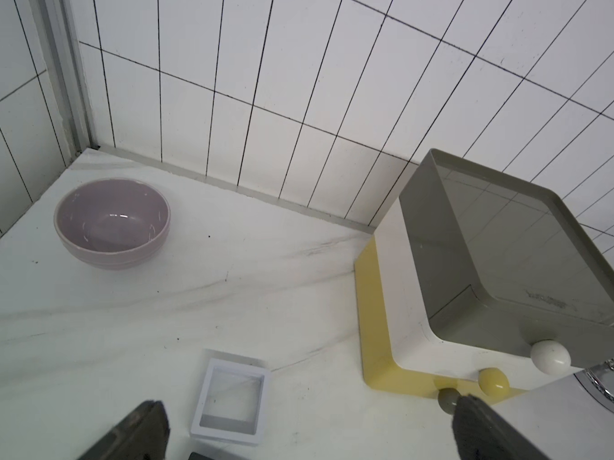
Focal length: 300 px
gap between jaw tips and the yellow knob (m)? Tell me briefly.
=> About 0.308 m straight-line.
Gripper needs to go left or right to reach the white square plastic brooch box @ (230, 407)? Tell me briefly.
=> Left!
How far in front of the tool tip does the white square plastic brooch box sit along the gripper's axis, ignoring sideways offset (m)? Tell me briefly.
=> The white square plastic brooch box: 0.150 m.
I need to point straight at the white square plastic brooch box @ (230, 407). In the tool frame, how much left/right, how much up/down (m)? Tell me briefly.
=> You'd move 0.074 m left and 0.209 m down.
